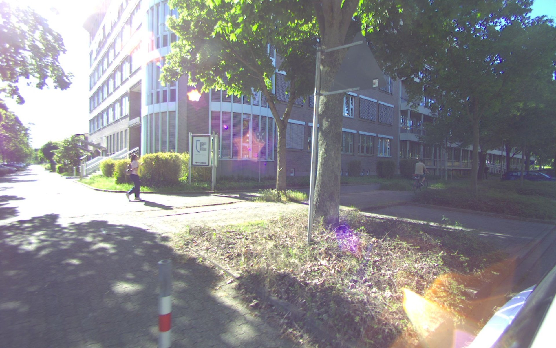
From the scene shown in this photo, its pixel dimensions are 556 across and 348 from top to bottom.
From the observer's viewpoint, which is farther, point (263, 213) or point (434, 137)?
point (434, 137)

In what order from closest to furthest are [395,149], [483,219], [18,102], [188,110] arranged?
[483,219], [18,102], [188,110], [395,149]

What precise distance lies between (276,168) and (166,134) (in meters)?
8.31

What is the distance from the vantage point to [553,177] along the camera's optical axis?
67.4ft

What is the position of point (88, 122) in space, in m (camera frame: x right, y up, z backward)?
(-31.32, 7.74, -48.44)

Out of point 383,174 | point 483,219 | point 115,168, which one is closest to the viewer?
point 483,219

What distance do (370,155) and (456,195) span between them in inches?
807

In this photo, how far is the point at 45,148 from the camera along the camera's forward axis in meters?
46.1

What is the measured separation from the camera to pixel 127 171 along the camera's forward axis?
32.2 ft

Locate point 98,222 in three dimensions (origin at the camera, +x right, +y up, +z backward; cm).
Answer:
(-384, -109, -628)

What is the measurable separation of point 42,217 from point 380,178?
2093cm

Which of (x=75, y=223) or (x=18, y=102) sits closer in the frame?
(x=75, y=223)

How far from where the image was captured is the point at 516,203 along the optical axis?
9414 mm

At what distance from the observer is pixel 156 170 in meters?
12.8

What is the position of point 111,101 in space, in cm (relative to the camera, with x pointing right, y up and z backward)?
(-1914, 787, -3376)

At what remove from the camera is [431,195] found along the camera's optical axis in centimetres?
1132

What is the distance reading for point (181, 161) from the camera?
44.1 ft

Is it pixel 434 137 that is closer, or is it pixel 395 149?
pixel 434 137

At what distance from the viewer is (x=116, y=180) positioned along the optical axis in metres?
13.9

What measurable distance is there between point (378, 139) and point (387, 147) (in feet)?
8.40

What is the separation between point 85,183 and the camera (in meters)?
15.9

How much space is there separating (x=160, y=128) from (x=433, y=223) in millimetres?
17127

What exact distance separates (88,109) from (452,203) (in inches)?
2146
